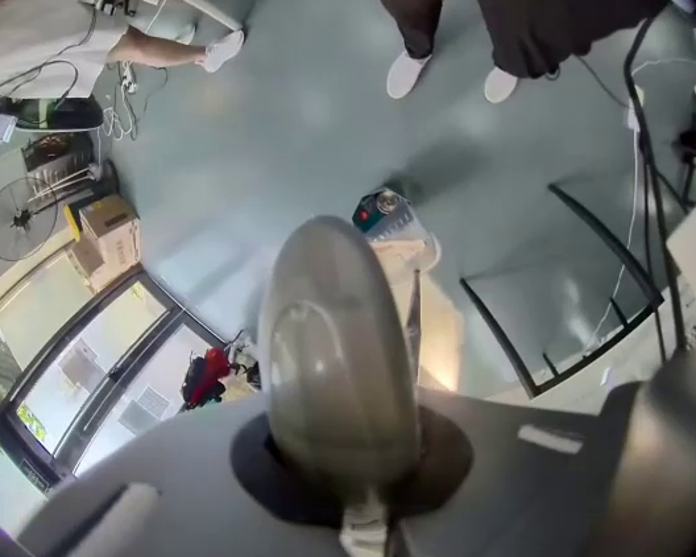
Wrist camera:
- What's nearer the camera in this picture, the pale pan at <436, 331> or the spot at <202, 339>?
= pale pan at <436, 331>
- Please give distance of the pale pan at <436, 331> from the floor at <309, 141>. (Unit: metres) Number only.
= 1.40
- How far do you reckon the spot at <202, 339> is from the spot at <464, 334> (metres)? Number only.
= 2.69
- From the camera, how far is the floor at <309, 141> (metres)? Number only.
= 0.79
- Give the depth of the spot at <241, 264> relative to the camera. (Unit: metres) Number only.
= 1.33
